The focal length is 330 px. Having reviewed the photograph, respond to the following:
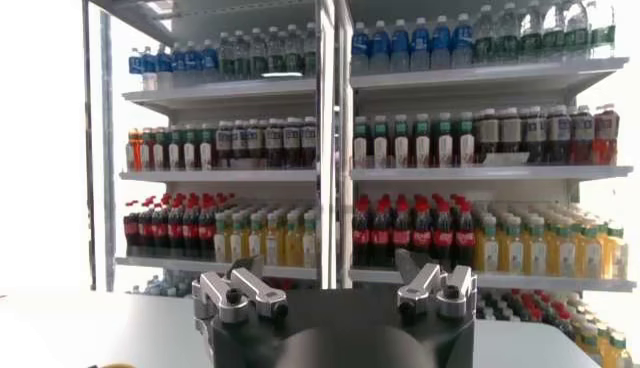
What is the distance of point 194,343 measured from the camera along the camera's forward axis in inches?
21.94

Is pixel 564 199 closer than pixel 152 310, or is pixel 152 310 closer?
pixel 152 310

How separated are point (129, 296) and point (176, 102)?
101.8 cm

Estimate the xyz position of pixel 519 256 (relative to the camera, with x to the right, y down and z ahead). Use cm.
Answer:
(63.6, 22.2, 107.0)

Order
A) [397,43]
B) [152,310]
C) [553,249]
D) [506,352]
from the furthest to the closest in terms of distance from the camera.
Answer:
[397,43], [553,249], [152,310], [506,352]

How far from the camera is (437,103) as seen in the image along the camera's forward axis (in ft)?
4.605

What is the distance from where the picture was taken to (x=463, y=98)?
4.532 ft

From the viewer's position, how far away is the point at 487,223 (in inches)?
42.95

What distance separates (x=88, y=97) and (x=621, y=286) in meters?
1.986

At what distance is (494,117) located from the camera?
112.6 cm

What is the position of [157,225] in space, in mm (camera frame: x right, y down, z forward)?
(-683, 154, 1358)

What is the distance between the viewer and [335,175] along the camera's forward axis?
114.5 cm

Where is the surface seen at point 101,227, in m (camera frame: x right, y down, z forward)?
(-1.398, 0.249, 2.073)

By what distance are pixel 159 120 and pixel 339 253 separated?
129.3 centimetres

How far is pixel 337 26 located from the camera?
1.143 m

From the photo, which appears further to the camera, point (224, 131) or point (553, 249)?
point (224, 131)

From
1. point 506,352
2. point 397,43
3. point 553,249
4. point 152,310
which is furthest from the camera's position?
point 397,43

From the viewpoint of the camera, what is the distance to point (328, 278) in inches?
43.18

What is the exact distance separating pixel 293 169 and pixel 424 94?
0.612 metres

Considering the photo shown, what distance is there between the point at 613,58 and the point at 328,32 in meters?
0.913

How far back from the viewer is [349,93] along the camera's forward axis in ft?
3.956

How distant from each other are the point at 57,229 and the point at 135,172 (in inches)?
44.93

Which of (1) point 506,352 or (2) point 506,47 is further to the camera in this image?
(2) point 506,47
